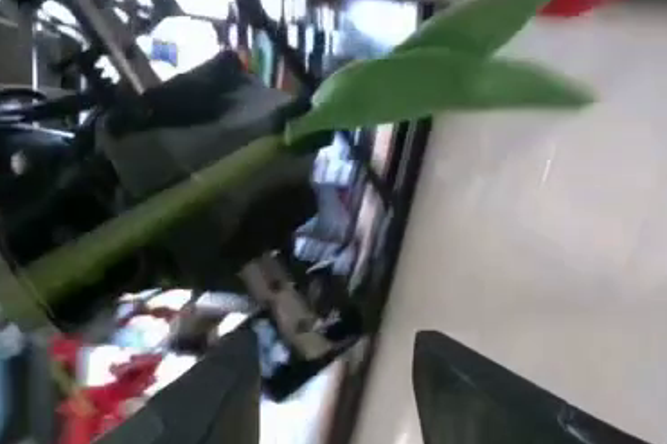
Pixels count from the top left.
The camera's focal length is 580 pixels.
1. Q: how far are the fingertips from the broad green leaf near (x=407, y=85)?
Roughly 86 mm
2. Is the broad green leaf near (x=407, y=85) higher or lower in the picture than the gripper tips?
Higher
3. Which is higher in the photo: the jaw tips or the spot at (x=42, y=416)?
The jaw tips
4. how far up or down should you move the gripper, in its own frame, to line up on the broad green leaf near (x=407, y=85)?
46 mm up
